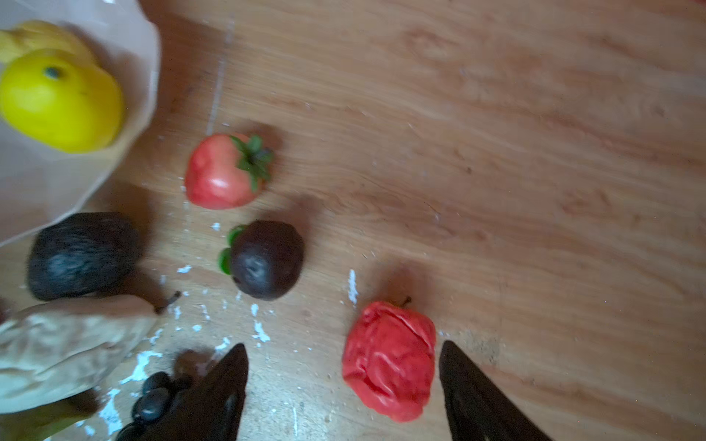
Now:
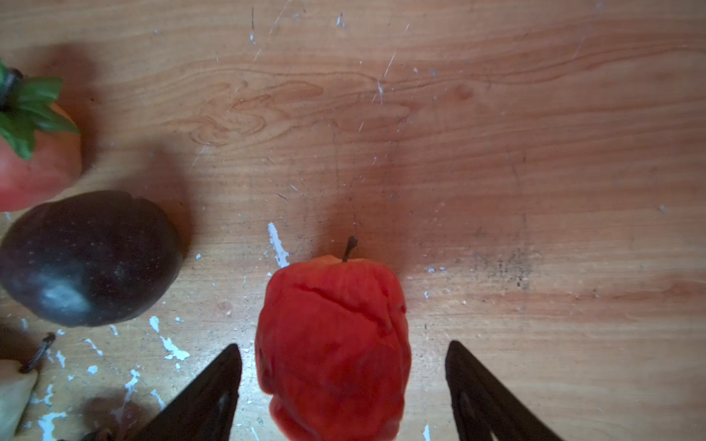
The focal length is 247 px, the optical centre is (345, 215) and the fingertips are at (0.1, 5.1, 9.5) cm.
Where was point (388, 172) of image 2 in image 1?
[429, 264]
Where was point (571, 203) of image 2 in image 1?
[528, 320]
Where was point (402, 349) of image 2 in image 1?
[433, 366]
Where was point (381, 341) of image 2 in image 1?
[428, 358]
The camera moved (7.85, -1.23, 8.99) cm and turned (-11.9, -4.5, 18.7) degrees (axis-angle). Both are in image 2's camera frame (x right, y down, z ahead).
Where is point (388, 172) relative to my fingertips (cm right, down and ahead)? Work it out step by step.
In image 1: (429, 264)
Lens distortion: small
With the camera's turn undone = (429, 264) rotated by (11.9, 4.5, -18.7) degrees = (454, 180)
Parallax in x = 454 - 388 = 66 px
Pixels from centre = 454 - 345 = 109 px
Depth = (focal length · move right - pixels from centre · move ahead) / parallax = (247 · 7.85 - 109 · 8.99) / 66 = (1938.95 - 979.91) / 66 = 959.04 / 66 = 14.5 cm
Right of the camera = (x - centre x) · depth / focal length = (388 - 345) · 14.5 / 247 = 2.5 cm
Down from the camera = (y - centre y) · depth / focal length = (172 - 215) · 14.5 / 247 = -2.5 cm
From the fingertips = (right, down, depth) - fingertips = (2.5, -2.5, 14.5) - (0.1, 5.1, 9.5) = (2.4, -7.6, 5.0) cm
Between the fingers? no
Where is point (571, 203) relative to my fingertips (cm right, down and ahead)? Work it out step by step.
In image 1: (528, 320)
Lens distortion: small
With the camera's turn undone = (528, 320) rotated by (11.9, 4.5, -18.7) degrees = (568, 202)
Parallax in x = 568 - 571 = -3 px, too small to triangulate
Depth by eye ≈ 14.3 cm
Right of the camera = (x - centre x) · depth / focal length = (571 - 345) · 14.3 / 247 = 13.1 cm
Down from the camera = (y - centre y) · depth / focal length = (203 - 215) · 14.3 / 247 = -0.7 cm
From the fingertips = (right, down, depth) - fingertips = (13.1, -0.7, 14.3) - (0.1, 5.1, 9.5) = (13.0, -5.8, 4.8) cm
Between the fingers? no
